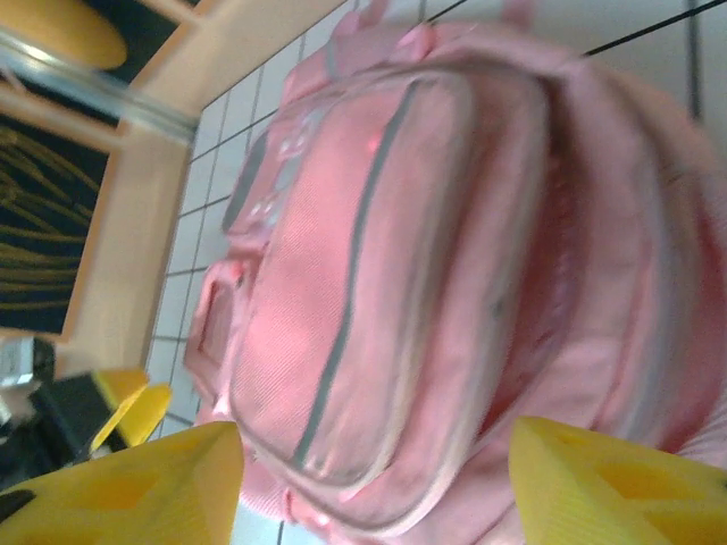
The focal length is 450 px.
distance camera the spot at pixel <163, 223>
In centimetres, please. 79.3
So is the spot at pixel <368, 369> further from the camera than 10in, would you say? no
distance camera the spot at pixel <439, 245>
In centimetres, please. 18.9
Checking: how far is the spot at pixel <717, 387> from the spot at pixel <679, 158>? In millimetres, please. 91
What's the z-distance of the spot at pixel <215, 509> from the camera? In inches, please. 3.2
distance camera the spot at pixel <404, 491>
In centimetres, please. 19.8
